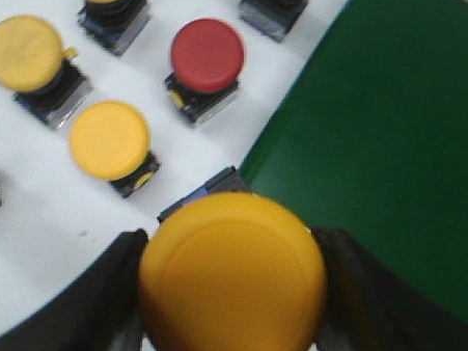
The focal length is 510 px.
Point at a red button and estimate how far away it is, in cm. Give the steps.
Position in the image: (208, 48)
Endpoints: (208, 19), (208, 92)
Apparent size = 92 − 19 = 73 px
Real size ≈ 3.8 cm
Depth = focal length × real size / apparent size = 510 × 3.8 / 73 = 26.5 cm
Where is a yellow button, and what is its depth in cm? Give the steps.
Position in the image: (232, 273)
Endpoints: (139, 289), (325, 289)
Apparent size = 325 − 139 = 186 px
Real size ≈ 3.6 cm
Depth = focal length × real size / apparent size = 510 × 3.6 / 186 = 9.9 cm
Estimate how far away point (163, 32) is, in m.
0.34
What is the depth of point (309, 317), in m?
0.10
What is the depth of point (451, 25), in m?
0.28
